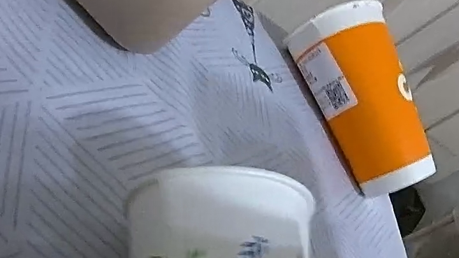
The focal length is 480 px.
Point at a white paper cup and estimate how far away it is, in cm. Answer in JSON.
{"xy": [219, 241], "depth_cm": 12.7}
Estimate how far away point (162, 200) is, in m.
0.133
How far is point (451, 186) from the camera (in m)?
1.342
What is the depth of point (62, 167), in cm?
17.1
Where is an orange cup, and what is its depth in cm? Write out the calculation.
Position in the image: (343, 51)
Edge pixels: (328, 9), (397, 190)
Apparent span = sqrt((397 - 328)^2 + (190 - 9)^2) = 194 px
Real span: about 13.6 cm
Distance from the camera = focal length * real span / apparent span = 480 * 13.6 / 194 = 33.6 cm
